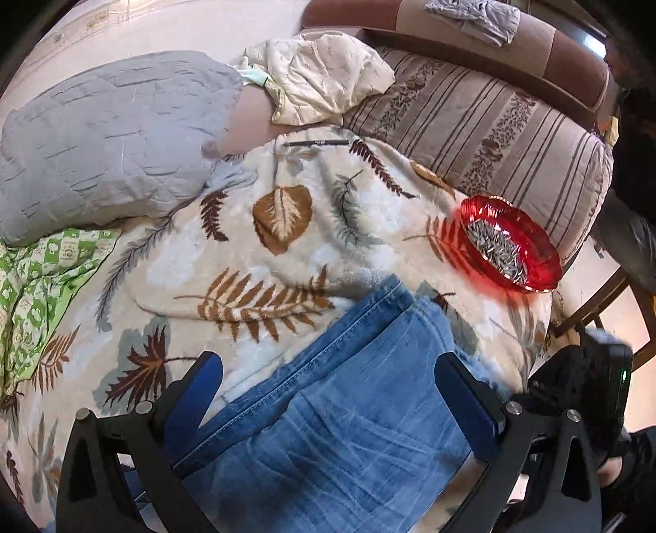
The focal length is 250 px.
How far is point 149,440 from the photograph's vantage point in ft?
0.155

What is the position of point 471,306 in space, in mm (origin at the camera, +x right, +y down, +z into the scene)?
(182, 31, 281)

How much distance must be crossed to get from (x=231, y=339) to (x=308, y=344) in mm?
82

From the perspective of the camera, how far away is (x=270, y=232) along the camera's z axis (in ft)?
1.128

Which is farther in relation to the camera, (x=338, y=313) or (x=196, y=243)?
(x=196, y=243)

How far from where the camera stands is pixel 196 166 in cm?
33.8

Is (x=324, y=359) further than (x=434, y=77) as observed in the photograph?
No

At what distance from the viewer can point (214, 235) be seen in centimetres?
33.6

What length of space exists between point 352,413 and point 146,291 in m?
0.288

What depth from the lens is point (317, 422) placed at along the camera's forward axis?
0.180 metres

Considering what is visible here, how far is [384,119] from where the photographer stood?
52.4 centimetres

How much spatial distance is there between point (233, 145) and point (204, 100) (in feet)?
0.517

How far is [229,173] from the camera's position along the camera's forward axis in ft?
1.407

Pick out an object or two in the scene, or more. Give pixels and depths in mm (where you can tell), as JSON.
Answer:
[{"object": "pen", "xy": [316, 142], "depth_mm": 528}, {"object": "grey pillow", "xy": [110, 135]}, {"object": "cream cloth", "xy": [319, 78], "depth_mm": 500}, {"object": "red bowl", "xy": [510, 246], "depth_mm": 350}, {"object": "striped sofa cushion", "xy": [484, 119], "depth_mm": 378}, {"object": "leaf-patterned blanket", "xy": [279, 242], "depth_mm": 333}]

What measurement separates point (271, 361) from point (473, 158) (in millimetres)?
516

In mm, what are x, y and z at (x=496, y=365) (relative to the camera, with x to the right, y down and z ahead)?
(189, 92, 226)

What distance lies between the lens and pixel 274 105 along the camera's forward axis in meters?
0.513

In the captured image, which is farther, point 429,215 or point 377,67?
point 377,67
